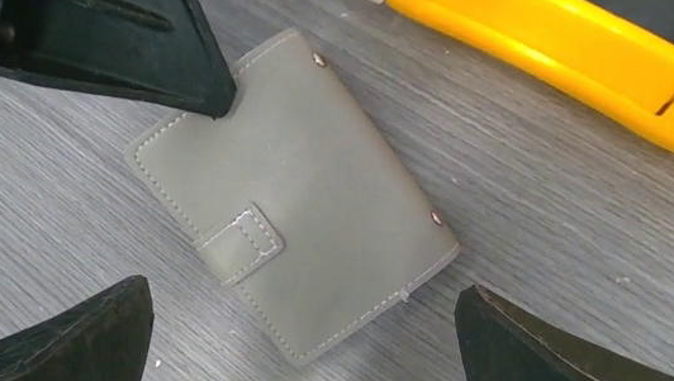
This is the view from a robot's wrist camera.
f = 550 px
Give me the depth of the spot at (x=556, y=377). The spot at (x=556, y=377) sits about 8.8cm away.
Roughly how far is the spot at (x=556, y=377) from the spot at (x=621, y=23) in the actual scene? Somewhere around 13.6cm.
What distance separates the spot at (x=599, y=224) from the camera? Somewhere near 21.3cm.
what depth is the spot at (x=17, y=71) at Its depth is about 13.6cm.
